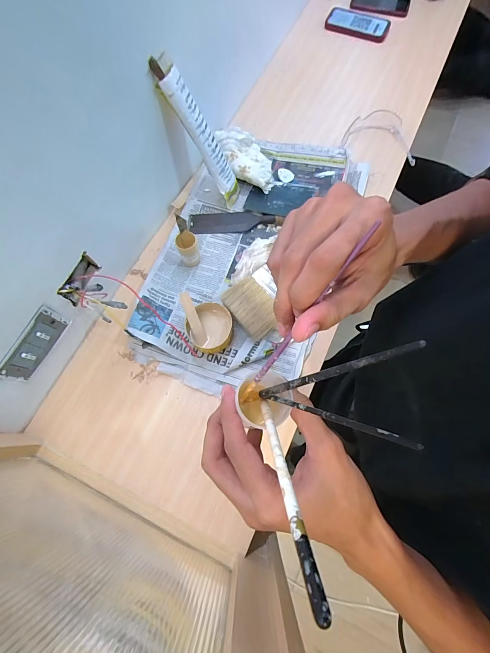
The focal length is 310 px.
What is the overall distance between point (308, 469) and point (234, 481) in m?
0.053

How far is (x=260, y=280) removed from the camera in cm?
57.1

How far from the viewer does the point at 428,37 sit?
0.866 metres

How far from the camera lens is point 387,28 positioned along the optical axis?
82.9cm

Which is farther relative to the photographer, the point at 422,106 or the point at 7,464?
the point at 422,106

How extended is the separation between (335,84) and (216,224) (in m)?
0.579

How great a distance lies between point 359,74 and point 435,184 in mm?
797

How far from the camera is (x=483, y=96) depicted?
194.4cm

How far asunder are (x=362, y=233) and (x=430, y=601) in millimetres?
256

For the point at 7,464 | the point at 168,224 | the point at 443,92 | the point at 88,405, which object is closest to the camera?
the point at 7,464

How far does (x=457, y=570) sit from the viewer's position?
0.760ft

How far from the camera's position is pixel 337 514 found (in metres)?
0.204

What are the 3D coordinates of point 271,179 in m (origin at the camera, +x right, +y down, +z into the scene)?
(0.057, -0.317, 0.663)

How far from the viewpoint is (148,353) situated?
1.820 feet

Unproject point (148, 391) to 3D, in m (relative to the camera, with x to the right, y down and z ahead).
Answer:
(-0.172, 0.116, 0.545)

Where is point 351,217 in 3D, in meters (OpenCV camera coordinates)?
(0.059, -0.061, 0.171)

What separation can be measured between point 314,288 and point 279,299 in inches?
1.10

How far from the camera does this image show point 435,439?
255 millimetres

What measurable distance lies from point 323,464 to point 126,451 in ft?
1.365

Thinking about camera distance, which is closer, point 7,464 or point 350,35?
point 7,464

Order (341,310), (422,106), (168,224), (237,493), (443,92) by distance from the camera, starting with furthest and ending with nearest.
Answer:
(443,92)
(422,106)
(168,224)
(237,493)
(341,310)

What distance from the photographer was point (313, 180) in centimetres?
67.1

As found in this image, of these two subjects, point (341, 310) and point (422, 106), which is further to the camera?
point (422, 106)
